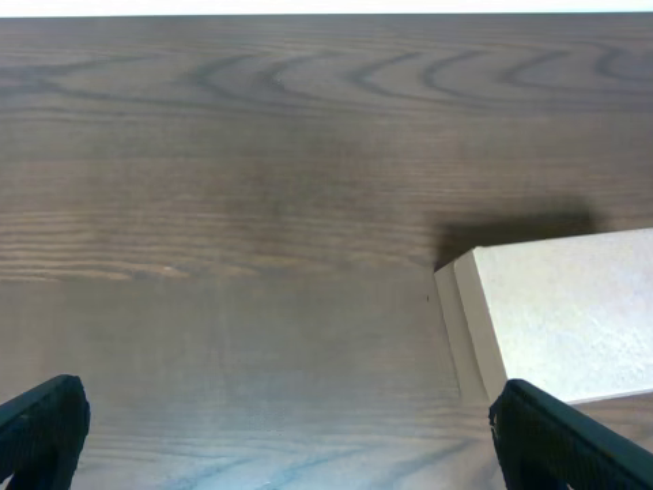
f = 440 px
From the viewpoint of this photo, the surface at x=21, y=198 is 0.47m away.
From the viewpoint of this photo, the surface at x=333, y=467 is 0.43m away.
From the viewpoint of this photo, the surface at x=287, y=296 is 0.47m away.
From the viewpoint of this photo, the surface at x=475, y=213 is 0.53m away.
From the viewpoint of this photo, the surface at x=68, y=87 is 0.51m away.
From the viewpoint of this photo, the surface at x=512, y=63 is 0.60m away.
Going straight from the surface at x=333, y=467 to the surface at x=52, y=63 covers 0.57m.
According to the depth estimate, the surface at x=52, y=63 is 0.52m from the camera.
